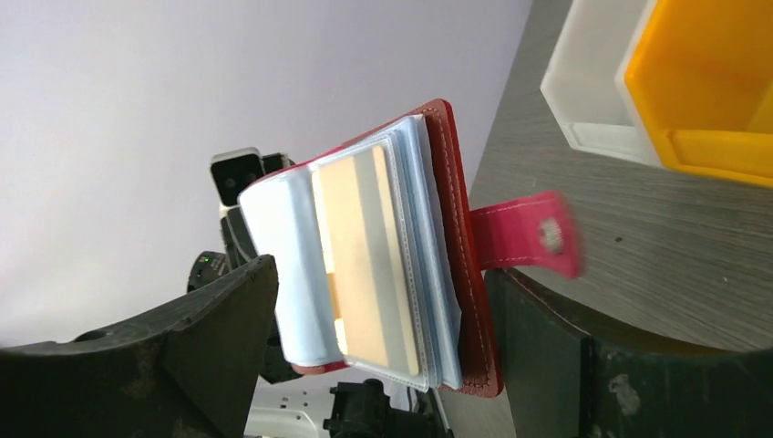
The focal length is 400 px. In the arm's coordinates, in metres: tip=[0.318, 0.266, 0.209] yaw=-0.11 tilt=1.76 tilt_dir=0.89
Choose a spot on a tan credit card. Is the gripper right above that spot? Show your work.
Tan credit card: pixel (353, 196)
Where the gripper would land: (380, 264)
Error right in the picture: about 0.019 m (as if seen from straight overhead; perspective puts the point's pixel left of the landing spot)
Error up in the picture: about 0.010 m
Picture right, in the arm's axes = (cos(yaw), sin(yaw)) = (cos(-0.11), sin(-0.11)) = (0.994, -0.110)
Picture up, in the arm's axes = (-sin(yaw), cos(yaw)) = (0.110, 0.994)
Move = error right * picture right + error up * picture up = 0.019 * (0.994, -0.110) + 0.010 * (0.110, 0.994) = (0.020, 0.008) m
New position = tip + move = (0.318, 0.266) + (0.020, 0.008) = (0.338, 0.274) m
Length of the move = sqrt(0.020^2 + 0.008^2) = 0.022 m
Lined up (within 0.02 m)? 0.022 >= 0.02, so no
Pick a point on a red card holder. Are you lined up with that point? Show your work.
Red card holder: pixel (516, 233)
Where the gripper would land: (380, 264)
Error right in the picture: about 0.033 m
Error up in the picture: about -0.024 m (as if seen from straight overhead; perspective puts the point's pixel above the landing spot)
Picture right, in the arm's axes = (cos(yaw), sin(yaw)) = (cos(-0.11), sin(-0.11)) = (0.994, -0.110)
Picture up, in the arm's axes = (-sin(yaw), cos(yaw)) = (0.110, 0.994)
Move = error right * picture right + error up * picture up = 0.033 * (0.994, -0.110) + (-0.024) * (0.110, 0.994) = (0.030, -0.027) m
New position = tip + move = (0.318, 0.266) + (0.030, -0.027) = (0.348, 0.239) m
Length of the move = sqrt(0.030^2 + (-0.027)^2) = 0.040 m
Lined up (within 0.02 m)? 0.040 >= 0.02, so no
